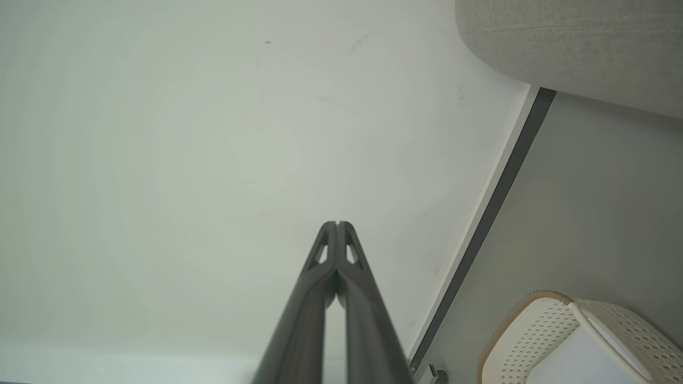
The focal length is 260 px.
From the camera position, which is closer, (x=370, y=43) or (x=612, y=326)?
(x=612, y=326)

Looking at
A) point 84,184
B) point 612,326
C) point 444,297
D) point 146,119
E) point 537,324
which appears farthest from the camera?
point 444,297

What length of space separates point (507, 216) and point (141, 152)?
86.7cm

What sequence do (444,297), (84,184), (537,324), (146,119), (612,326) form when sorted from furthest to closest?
(444,297) > (84,184) > (146,119) > (537,324) > (612,326)

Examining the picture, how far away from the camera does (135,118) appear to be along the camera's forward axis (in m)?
0.508

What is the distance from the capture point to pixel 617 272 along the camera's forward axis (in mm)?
399

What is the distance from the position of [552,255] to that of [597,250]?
3.52 inches

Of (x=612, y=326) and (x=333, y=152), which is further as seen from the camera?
(x=333, y=152)

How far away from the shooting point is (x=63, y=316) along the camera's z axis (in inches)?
30.73

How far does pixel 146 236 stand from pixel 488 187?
34.20 inches

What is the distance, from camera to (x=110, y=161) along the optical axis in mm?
547

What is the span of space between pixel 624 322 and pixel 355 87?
55.5 centimetres

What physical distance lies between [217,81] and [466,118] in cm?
50.6

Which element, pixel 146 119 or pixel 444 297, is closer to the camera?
pixel 146 119

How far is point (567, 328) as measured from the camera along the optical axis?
0.433m

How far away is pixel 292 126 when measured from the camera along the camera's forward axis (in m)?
0.539

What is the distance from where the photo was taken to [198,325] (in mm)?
849

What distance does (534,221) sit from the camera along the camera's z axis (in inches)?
22.58

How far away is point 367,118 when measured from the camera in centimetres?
53.9

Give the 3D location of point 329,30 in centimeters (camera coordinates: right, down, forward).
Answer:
(-1.9, -32.1, 45.4)

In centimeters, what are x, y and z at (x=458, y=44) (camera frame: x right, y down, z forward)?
(22.1, -31.5, 47.8)

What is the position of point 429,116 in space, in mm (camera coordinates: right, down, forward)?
(188, -202, 544)

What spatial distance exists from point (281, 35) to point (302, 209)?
36.0 cm
